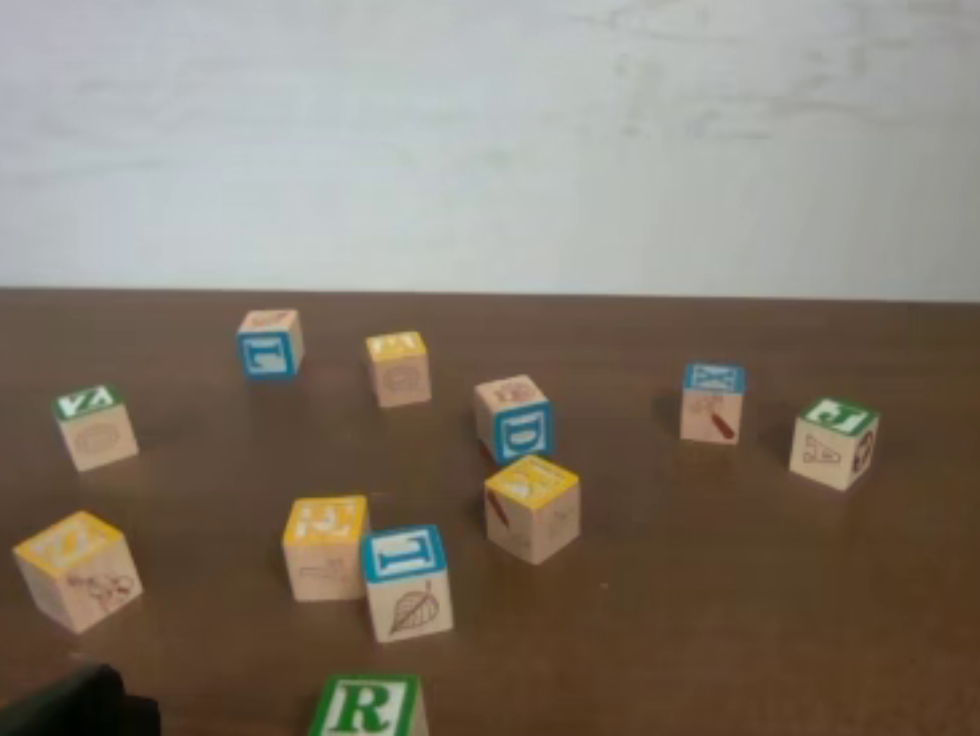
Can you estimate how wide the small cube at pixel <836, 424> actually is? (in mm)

Approximately 34 millimetres.

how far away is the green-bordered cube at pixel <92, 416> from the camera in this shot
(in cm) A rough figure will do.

Depth: 43 centimetres.

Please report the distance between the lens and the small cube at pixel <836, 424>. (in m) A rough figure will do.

0.41 metres.

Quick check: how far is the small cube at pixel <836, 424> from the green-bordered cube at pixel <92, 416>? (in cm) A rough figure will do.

Looks like 37 centimetres.

